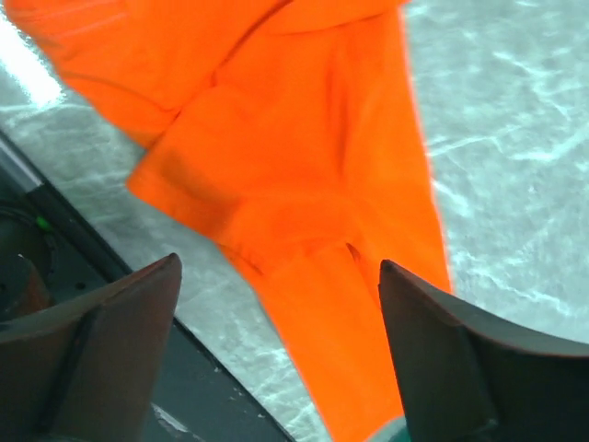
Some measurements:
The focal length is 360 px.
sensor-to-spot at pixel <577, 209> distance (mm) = 506
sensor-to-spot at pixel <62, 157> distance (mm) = 222
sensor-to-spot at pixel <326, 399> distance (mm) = 444
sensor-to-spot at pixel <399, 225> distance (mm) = 361
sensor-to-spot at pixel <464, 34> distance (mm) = 303
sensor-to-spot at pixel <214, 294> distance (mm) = 314
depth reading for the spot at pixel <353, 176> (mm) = 299
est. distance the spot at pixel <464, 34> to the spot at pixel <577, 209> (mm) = 358
